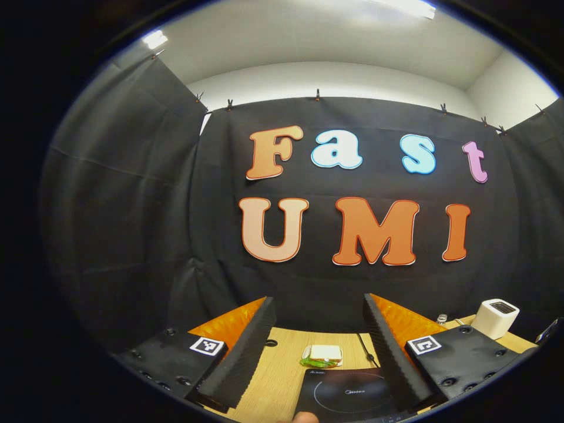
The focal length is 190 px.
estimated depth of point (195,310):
67.5cm
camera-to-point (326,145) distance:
78.4cm
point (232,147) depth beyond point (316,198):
17.9cm
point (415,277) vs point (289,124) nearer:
Point (415,277)
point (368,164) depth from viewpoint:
71.3cm
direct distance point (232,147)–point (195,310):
92.8cm
